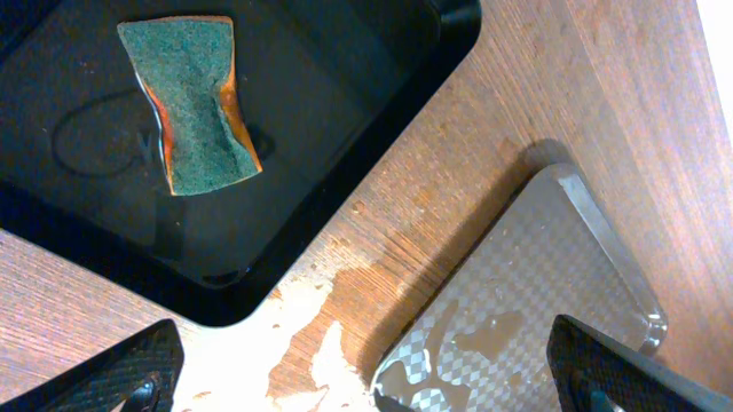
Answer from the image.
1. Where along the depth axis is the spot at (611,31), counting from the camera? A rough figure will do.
Approx. 35cm
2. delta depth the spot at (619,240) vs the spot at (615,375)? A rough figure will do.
Approx. 36cm
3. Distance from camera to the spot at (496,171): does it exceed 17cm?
Yes
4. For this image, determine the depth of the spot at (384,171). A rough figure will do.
Approx. 29cm
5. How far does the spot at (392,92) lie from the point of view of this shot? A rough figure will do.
Approx. 28cm
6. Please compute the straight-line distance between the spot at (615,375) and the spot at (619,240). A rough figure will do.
Approx. 44cm
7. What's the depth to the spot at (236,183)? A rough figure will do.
Approx. 25cm
